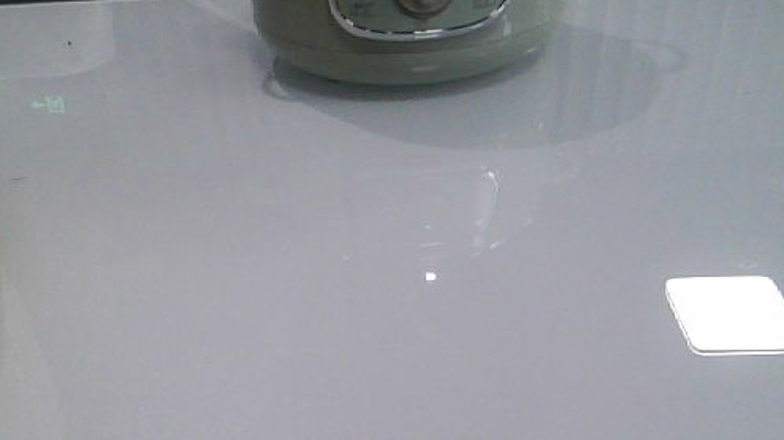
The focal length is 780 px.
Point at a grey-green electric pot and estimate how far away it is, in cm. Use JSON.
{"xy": [392, 18], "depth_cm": 51.7}
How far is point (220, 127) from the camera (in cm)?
55.5
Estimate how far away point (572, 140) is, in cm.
50.9
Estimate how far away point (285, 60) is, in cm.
65.0
